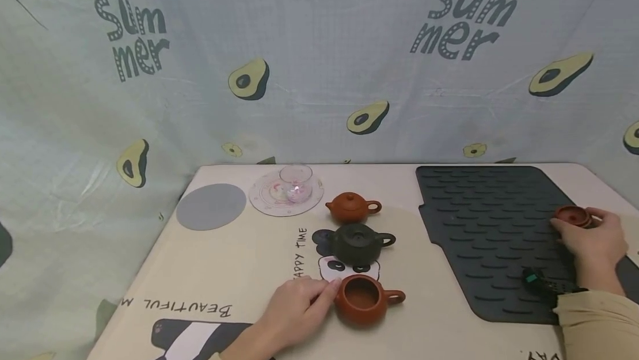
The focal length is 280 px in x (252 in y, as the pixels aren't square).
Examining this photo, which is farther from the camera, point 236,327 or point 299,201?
point 299,201

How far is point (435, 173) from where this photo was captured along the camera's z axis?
70.9cm

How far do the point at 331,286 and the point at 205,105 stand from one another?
496mm

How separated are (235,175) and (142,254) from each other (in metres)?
0.28

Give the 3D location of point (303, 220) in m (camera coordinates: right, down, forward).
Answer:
(-0.036, 0.096, 0.587)

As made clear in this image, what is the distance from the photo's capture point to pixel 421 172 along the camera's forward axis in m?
0.72

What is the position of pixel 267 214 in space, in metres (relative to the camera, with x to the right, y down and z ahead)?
(-0.114, 0.085, 0.602)

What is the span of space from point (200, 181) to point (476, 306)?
63.5cm

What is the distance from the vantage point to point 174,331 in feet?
1.38

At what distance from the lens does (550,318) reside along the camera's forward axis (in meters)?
0.44

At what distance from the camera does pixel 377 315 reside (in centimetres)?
41.9

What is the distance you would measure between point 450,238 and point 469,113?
316mm

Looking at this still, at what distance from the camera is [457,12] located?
489mm

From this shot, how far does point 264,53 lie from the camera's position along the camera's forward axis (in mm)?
514

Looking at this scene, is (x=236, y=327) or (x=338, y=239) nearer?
(x=236, y=327)

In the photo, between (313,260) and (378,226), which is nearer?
(313,260)

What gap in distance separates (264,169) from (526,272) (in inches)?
22.86

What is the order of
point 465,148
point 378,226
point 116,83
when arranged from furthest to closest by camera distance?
point 465,148, point 378,226, point 116,83

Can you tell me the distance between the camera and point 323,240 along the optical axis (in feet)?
1.80

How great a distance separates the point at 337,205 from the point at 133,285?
1.315 feet

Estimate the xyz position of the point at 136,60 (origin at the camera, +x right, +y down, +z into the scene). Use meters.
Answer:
(-0.310, -0.223, 0.442)

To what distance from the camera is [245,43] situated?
0.50 metres

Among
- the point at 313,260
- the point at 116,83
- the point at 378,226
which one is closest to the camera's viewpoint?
the point at 116,83
